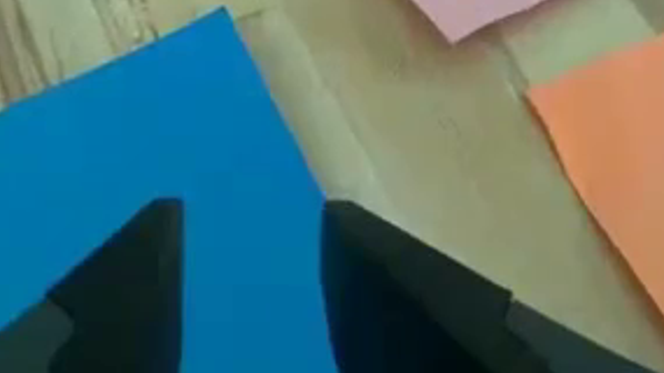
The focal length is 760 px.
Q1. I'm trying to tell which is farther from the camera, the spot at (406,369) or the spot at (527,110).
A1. In this photo, of the spot at (406,369) and the spot at (527,110), the more distant one is the spot at (527,110).

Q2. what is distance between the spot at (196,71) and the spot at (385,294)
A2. The segment joining the spot at (196,71) and the spot at (385,294) has a length of 12.4 cm.

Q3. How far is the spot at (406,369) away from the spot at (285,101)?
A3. Between the spot at (406,369) and the spot at (285,101), the distance is 12.4 cm.

